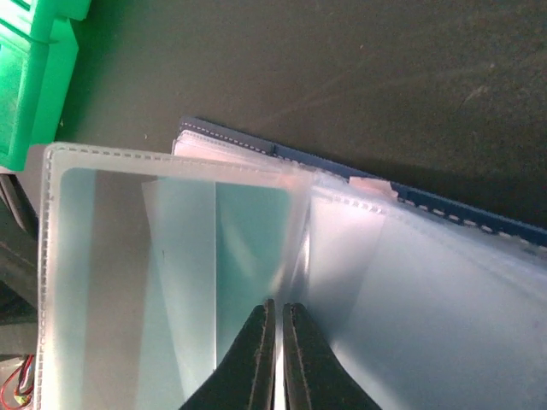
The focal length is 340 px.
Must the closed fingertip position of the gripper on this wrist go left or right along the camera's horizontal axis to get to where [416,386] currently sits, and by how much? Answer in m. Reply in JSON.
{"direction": "right", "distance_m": 0.029}

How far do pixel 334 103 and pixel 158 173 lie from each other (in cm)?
4.9

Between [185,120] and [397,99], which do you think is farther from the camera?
[185,120]

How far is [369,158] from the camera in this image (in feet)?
0.273

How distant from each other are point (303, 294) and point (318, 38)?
71 mm

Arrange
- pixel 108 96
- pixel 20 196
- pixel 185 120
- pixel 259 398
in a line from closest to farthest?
pixel 259 398, pixel 185 120, pixel 108 96, pixel 20 196

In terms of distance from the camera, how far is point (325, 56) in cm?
9.2

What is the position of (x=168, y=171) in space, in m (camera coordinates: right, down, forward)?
(-0.024, -0.008, 0.079)

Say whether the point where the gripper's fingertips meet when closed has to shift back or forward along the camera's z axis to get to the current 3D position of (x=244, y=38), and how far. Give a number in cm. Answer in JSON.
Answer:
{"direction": "forward", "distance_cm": 2.0}

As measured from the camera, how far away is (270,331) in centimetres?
7.7

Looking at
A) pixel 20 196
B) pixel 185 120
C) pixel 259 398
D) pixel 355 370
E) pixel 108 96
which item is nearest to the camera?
pixel 259 398

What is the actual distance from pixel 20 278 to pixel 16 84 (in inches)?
7.87

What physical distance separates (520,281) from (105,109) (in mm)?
222

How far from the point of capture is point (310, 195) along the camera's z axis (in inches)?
3.48

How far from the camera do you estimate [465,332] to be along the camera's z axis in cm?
6.5

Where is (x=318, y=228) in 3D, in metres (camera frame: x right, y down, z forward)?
(0.012, 0.006, 0.087)

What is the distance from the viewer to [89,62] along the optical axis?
0.228 m

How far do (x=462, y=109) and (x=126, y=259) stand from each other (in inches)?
3.22

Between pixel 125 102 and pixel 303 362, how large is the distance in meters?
0.175

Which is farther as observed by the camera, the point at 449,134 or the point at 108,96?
the point at 108,96

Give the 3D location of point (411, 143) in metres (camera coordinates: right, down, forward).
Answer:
(0.032, -0.014, 0.076)

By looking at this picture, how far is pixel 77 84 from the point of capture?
0.246 m

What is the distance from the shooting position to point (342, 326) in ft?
0.270

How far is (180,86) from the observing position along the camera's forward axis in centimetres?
14.5

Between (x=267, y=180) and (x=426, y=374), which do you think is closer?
(x=426, y=374)

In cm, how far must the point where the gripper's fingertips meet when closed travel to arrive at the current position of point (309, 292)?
1.5

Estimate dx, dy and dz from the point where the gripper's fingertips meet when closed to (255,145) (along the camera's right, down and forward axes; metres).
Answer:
(-0.007, -0.053, 0.015)
